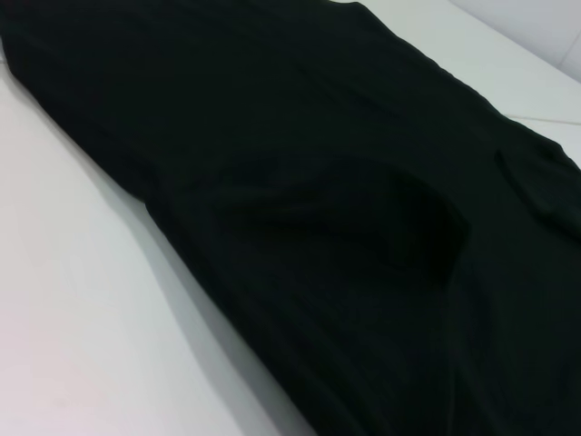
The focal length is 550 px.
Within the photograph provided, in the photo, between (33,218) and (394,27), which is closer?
(33,218)

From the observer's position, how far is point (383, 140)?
0.45 meters

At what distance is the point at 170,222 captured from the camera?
285 mm

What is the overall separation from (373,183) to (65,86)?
21.1cm

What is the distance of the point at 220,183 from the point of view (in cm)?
32.0

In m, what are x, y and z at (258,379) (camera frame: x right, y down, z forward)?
(-0.011, 0.066, 0.231)

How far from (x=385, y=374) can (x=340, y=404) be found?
37 millimetres

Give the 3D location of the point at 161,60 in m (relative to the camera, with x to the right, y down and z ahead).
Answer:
(-0.095, -0.125, 0.431)

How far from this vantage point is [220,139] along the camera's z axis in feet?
1.20

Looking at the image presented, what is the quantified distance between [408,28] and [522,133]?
304 millimetres

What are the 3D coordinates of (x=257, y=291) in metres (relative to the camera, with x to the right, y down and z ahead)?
(-0.013, 0.033, 0.261)

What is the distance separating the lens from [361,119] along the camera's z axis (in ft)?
1.55

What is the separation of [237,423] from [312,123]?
273 millimetres

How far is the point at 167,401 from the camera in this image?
208 mm

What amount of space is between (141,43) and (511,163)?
341mm

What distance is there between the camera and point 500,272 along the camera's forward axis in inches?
14.23

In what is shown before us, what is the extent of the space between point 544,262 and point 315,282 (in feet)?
0.66

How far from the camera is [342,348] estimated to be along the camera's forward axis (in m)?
0.26

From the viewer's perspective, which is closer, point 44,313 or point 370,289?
point 44,313

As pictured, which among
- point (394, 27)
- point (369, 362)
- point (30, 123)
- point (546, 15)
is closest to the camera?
point (369, 362)

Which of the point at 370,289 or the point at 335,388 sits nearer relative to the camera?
the point at 335,388

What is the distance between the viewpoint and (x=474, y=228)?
1.280 feet

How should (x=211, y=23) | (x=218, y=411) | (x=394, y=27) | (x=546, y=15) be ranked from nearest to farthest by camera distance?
(x=218, y=411) < (x=211, y=23) < (x=394, y=27) < (x=546, y=15)
